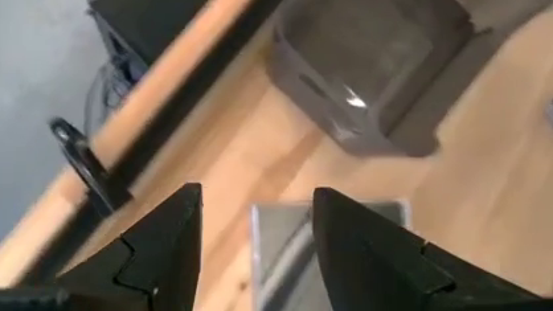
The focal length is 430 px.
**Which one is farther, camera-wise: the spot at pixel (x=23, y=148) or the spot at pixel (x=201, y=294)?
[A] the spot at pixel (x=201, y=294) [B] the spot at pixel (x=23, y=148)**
[B] the spot at pixel (x=23, y=148)

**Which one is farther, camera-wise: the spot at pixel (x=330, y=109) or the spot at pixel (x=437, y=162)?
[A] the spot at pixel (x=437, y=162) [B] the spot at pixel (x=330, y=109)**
[A] the spot at pixel (x=437, y=162)

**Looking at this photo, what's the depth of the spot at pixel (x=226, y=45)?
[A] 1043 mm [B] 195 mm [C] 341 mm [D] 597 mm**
[C] 341 mm

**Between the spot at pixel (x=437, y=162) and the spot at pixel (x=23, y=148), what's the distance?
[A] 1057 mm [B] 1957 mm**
[A] 1057 mm

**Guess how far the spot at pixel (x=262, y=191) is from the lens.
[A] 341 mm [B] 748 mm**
[A] 341 mm

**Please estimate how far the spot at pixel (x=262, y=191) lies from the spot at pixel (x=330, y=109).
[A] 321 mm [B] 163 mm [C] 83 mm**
[C] 83 mm

